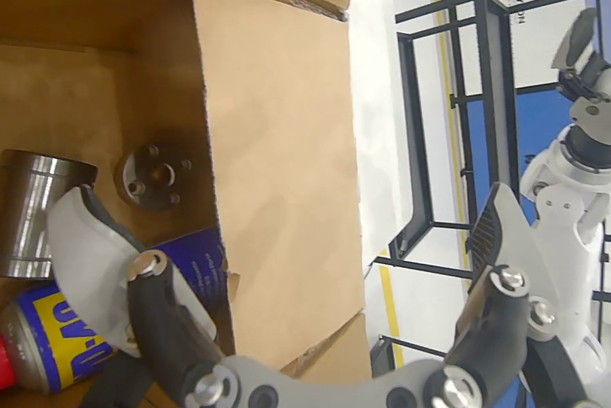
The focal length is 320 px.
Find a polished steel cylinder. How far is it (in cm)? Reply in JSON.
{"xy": [29, 216], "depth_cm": 17.4}
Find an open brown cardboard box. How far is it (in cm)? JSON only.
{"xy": [272, 116], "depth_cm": 18.7}
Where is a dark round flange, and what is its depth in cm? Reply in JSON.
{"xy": [154, 176], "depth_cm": 26.2}
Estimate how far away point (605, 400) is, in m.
0.41
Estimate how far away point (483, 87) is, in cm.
81.1
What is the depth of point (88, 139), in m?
0.24
